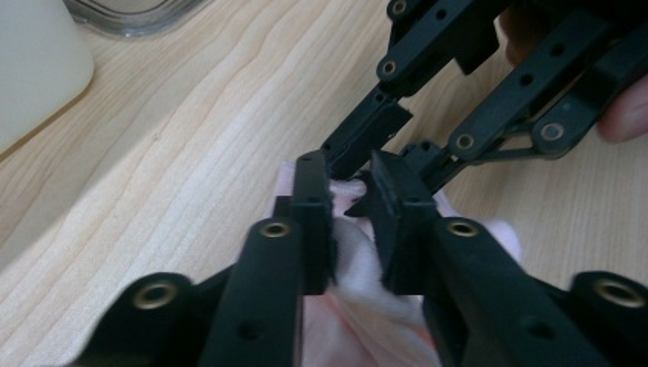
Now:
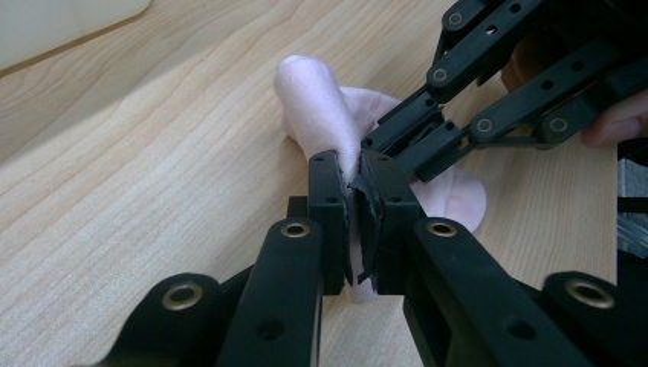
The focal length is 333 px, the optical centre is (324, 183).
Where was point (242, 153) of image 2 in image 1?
[203, 263]
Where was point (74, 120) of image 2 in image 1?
[13, 253]
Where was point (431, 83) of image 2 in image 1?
moved
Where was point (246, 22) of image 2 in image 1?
[206, 72]
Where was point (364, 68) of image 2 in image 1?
[348, 107]
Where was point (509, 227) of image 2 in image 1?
hidden
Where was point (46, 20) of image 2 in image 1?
out of view
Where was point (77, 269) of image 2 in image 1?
out of view
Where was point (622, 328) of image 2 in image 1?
on the gripper
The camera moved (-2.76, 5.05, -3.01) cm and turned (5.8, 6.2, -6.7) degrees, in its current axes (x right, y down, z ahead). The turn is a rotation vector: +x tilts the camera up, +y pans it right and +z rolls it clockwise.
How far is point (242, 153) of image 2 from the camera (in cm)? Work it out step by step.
Match in image 1: (203, 263)
Lens distortion: small
Corrected for the turn = (203, 263) rotated by (-5.8, -6.2, 6.7) degrees = (145, 286)
Parallax in y = 286 - 153 = 133 px
Pixels from centre = 286 - 183 = 103 px
Depth = (focal length * move down - pixels from centre * move ahead) / parallax = (333 * 5.05 - 103 * (-3.01)) / 133 = (1681.65 - (-310.03)) / 133 = 1991.68 / 133 = 15.0 cm
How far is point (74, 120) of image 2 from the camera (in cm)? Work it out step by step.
Match in image 1: (13, 253)
Lens distortion: small
Corrected for the turn = (13, 253) rotated by (-5.8, -6.2, 6.7) degrees = (-81, 255)
Parallax in x = -81 - 74 = -155 px
Pixels from centre = -81 - 324 = -405 px
Depth = (focal length * move right - pixels from centre * move ahead) / parallax = (333 * (-2.76) - (-405) * (-3.01)) / (-155) = (-919.08 - 1219.05) / (-155) = -2138.13 / (-155) = 13.8 cm
